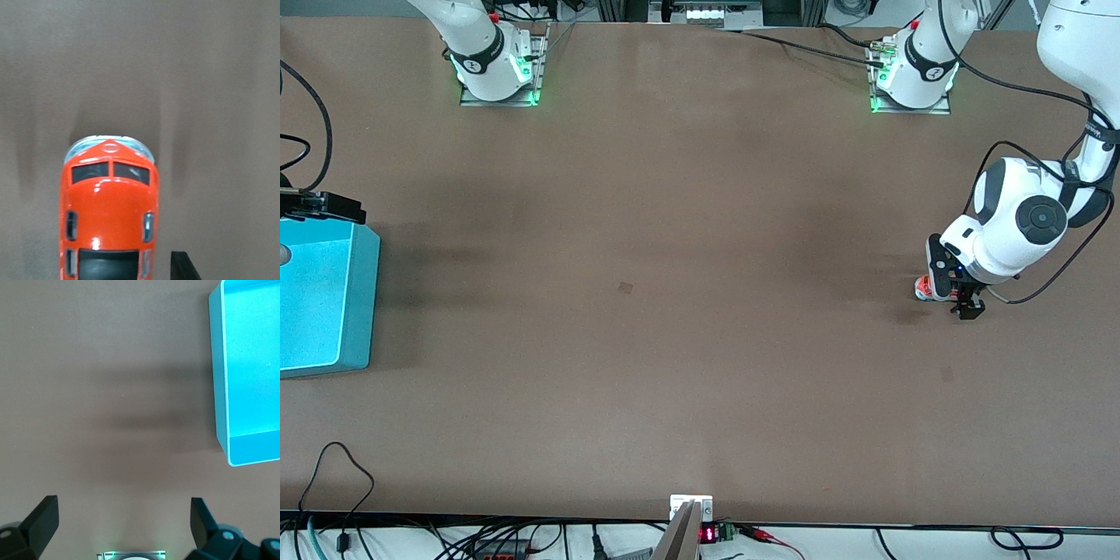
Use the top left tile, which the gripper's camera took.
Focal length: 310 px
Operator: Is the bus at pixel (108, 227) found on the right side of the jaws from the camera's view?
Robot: Yes.
